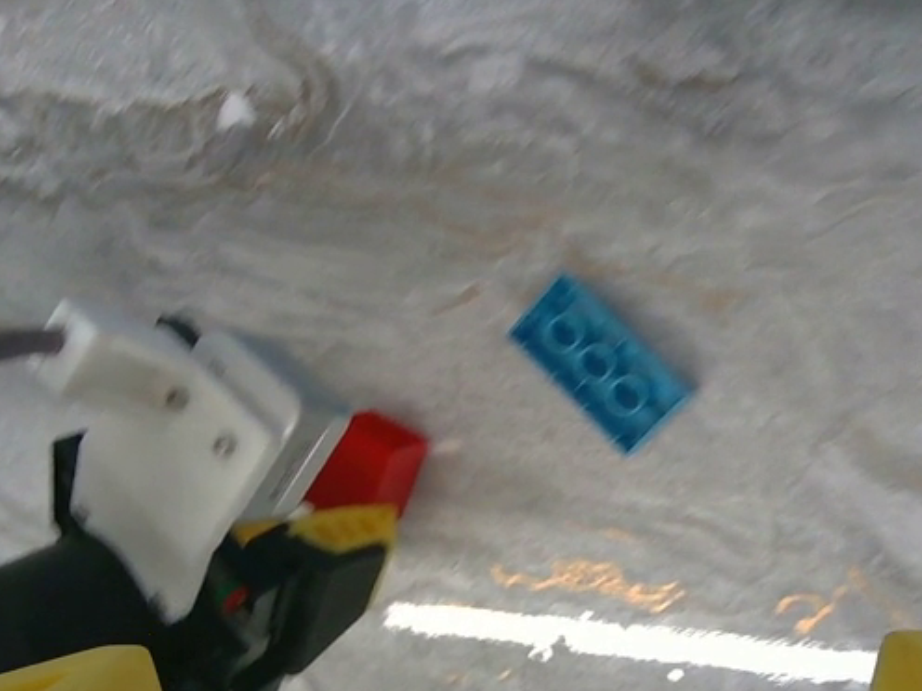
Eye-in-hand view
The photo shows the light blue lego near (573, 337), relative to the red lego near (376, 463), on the right.
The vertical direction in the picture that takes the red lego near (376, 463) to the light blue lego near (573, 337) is up.
